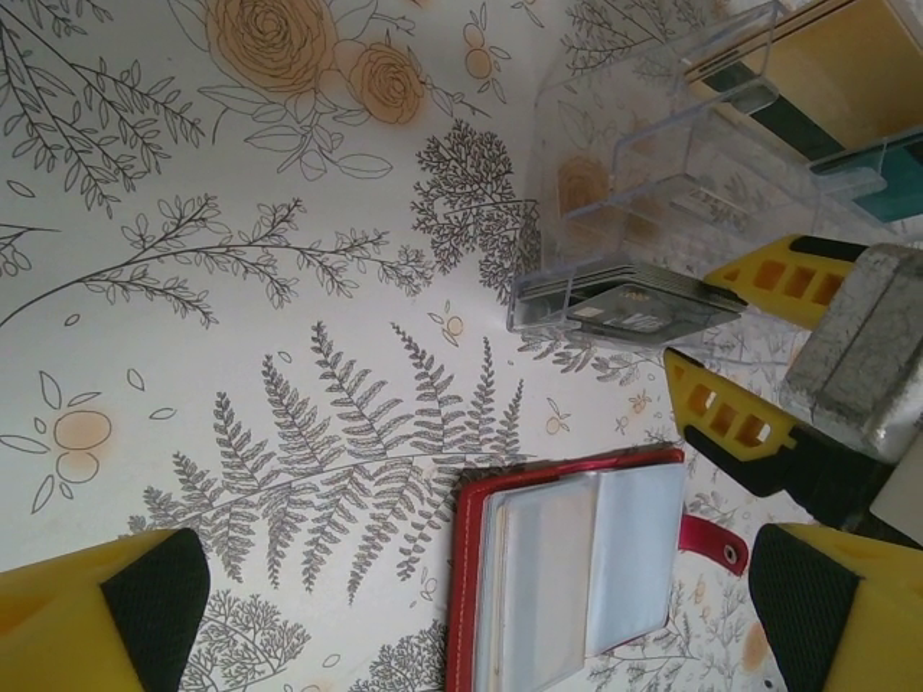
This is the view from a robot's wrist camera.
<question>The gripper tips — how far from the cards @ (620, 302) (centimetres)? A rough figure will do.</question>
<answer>15 centimetres</answer>
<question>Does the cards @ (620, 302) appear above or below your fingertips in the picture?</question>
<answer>above</answer>
